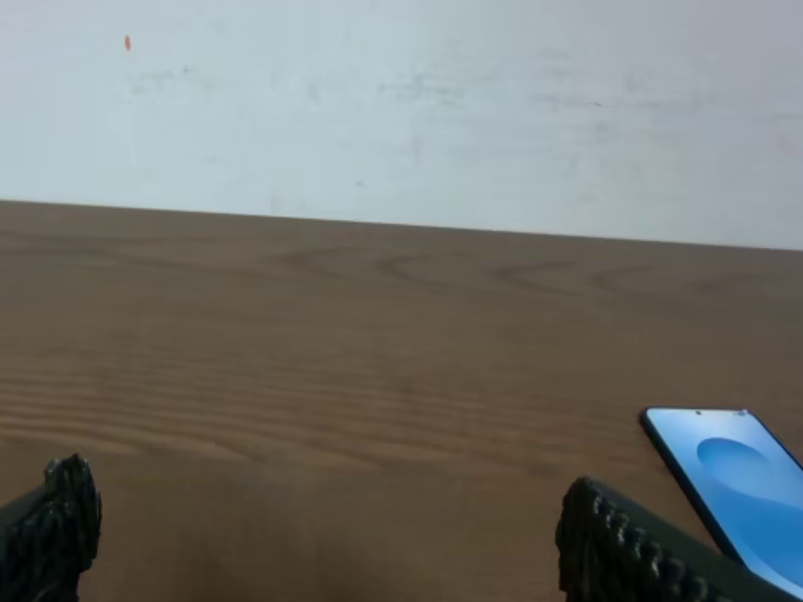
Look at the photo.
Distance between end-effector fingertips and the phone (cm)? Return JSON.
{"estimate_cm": 32}

